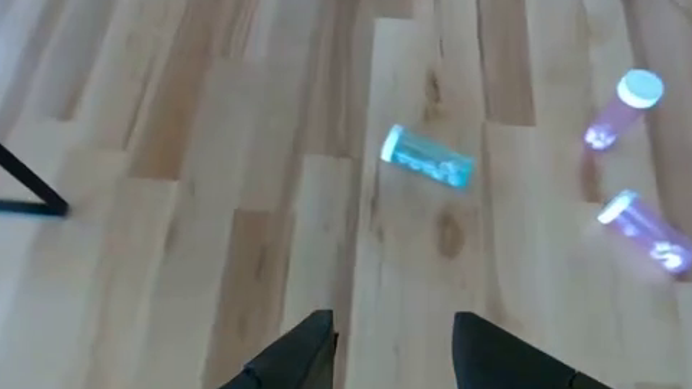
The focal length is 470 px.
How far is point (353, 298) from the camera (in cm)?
30.6
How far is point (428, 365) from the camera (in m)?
0.291
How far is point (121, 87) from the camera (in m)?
0.364
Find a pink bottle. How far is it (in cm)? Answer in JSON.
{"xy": [639, 91], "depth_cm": 30.1}
